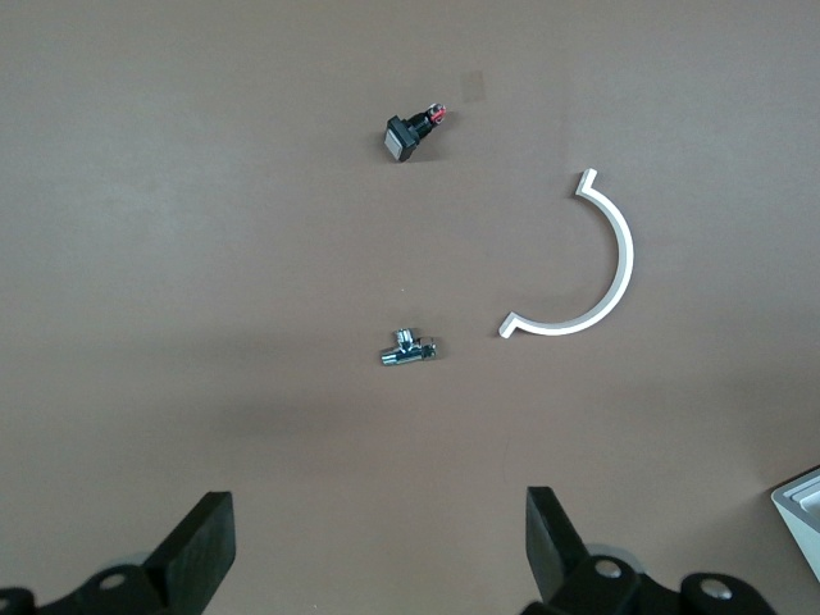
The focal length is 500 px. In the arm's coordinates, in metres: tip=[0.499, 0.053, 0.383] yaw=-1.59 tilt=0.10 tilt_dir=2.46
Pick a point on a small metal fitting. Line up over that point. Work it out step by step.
Small metal fitting: at (411, 349)
Where the gripper would land: (426, 311)
Offset right in the image ≈ -0.015 m
Offset up in the image ≈ -0.039 m
Image right, in the arm's axes = (cos(yaw), sin(yaw)) = (cos(-1.59), sin(-1.59)) = (-0.019, -1.000)
Image up, in the arm's axes = (-sin(yaw), cos(yaw)) = (1.000, -0.019)
Move = offset right · image right + offset up · image up = -0.015 · (-0.019, -1.000) + (-0.039) · (1.000, -0.019) = (-0.039, 0.016) m
Target = tip + move = (0.499, 0.053) + (-0.039, 0.016) = (0.460, 0.069) m
Distance to move = √((-0.039)² + 0.016²) = 0.042 m
Lined up already (within 0.02 m)? 0.042 ≥ 0.02, so no
